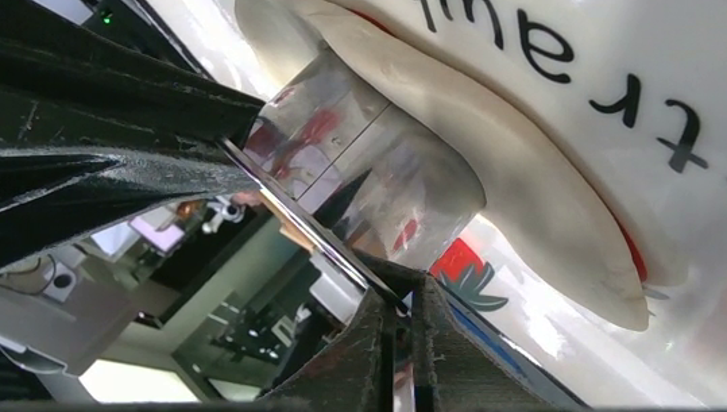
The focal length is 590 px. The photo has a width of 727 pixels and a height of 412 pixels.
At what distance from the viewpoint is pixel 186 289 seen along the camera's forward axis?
13.820ft

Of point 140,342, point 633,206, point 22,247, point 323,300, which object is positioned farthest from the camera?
point 140,342

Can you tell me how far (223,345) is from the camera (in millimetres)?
4256

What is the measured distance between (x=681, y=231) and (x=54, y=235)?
0.14 meters

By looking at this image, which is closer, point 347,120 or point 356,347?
point 356,347

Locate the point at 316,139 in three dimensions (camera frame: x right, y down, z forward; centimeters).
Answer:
(-1.0, -1.4, 12.3)

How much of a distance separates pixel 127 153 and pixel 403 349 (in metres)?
0.07

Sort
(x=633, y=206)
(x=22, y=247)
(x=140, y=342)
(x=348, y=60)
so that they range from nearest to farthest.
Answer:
(x=633, y=206)
(x=348, y=60)
(x=22, y=247)
(x=140, y=342)

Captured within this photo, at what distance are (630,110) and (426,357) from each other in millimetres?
48

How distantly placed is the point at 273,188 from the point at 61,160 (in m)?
0.04

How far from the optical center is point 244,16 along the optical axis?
0.499ft

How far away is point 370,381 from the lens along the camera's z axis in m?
0.08

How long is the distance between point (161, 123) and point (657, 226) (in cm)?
11.0

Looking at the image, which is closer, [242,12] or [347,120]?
[347,120]

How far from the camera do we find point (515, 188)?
0.11 m

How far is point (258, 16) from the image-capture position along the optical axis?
0.15 metres

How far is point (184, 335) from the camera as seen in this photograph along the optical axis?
428.6 cm

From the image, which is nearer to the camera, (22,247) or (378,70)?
(378,70)

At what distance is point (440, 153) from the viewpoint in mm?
120

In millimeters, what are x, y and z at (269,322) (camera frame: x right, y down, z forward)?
(-652, 815, 4188)

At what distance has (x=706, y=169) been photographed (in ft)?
0.21

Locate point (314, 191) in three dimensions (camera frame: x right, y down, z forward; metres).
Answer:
(-0.010, -0.003, 0.120)

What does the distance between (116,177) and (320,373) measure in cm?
7.7
